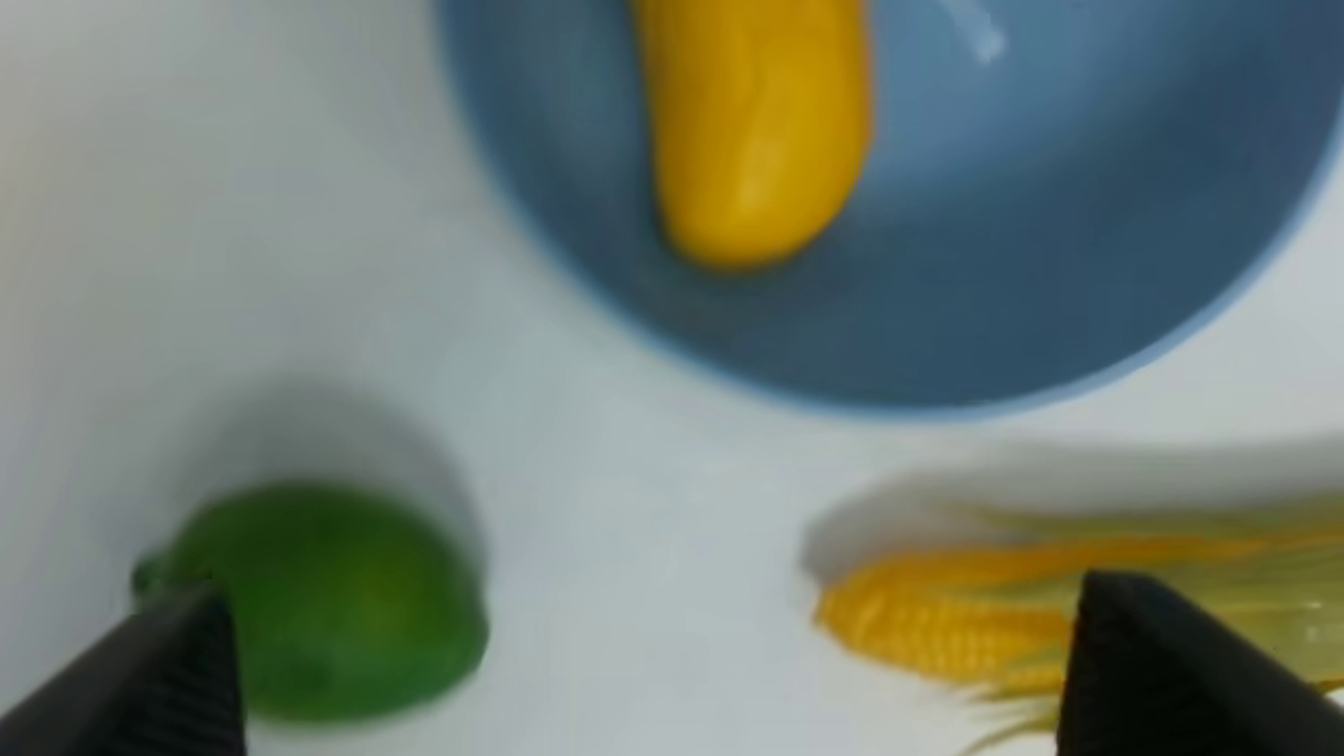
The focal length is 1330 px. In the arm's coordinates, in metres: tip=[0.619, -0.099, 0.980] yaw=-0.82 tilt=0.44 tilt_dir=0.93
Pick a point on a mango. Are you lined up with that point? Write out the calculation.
Mango: pixel (746, 23)
Going straight down, the gripper lands at: (724, 494)
Error right in the picture: about 0.007 m
Error up in the picture: about 0.106 m
Picture right, in the arm's axes = (cos(yaw), sin(yaw)) = (cos(-0.82), sin(-0.82)) = (0.682, -0.731)
Picture up, in the arm's axes = (-sin(yaw), cos(yaw)) = (0.731, 0.682)
Move = error right * picture right + error up * picture up = 0.007 * (0.682, -0.731) + 0.106 * (0.731, 0.682) = (0.082, 0.067) m
New position = tip + move = (0.619, -0.099) + (0.082, 0.067) = (0.701, -0.032) m
Distance to move = sqrt(0.082^2 + 0.067^2) = 0.106 m
Lined up (within 0.02 m)? 0.106 >= 0.02, so no
